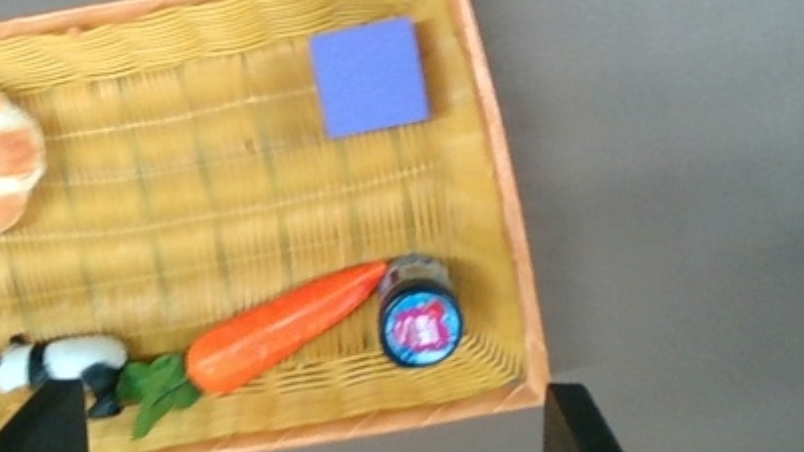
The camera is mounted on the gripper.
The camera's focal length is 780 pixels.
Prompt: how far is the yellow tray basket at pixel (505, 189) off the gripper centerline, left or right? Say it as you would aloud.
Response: right four inches

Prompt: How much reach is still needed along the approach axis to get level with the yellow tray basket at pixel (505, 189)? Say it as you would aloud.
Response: eleven inches

